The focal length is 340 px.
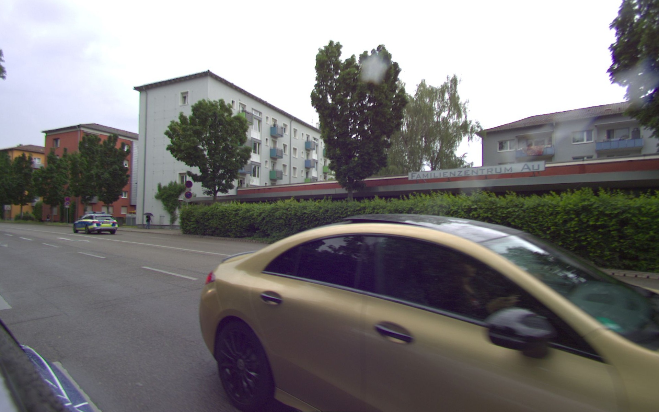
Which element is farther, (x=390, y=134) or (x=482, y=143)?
(x=482, y=143)

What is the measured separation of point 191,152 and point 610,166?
23.7 meters

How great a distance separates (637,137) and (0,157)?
112293mm

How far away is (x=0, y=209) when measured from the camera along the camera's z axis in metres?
75.3

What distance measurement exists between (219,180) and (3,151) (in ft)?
264

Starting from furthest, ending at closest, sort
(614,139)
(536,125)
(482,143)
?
1. (482,143)
2. (536,125)
3. (614,139)

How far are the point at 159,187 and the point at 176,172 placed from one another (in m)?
2.75

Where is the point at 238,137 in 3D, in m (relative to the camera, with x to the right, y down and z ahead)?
(-6.66, -5.09, 26.56)

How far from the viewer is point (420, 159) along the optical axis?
39352 millimetres

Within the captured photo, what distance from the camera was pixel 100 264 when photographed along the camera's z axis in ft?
33.4

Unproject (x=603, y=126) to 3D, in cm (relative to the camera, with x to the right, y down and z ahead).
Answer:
(3046, -828, 3733)

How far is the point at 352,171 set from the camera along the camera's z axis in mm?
17755

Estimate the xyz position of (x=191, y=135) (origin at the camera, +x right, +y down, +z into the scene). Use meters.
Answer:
(-9.52, -4.84, 24.45)

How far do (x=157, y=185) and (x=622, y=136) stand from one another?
5023cm

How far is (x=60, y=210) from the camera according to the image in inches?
2198

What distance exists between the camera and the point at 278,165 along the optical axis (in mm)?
45770

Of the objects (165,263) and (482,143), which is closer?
(165,263)

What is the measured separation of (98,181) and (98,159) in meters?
2.37

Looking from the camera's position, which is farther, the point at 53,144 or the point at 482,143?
the point at 53,144

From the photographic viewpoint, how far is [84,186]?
4227cm

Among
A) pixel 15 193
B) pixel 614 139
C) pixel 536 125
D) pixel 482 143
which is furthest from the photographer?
pixel 15 193

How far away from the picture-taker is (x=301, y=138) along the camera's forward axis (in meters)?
52.1

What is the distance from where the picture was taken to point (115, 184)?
3762 centimetres
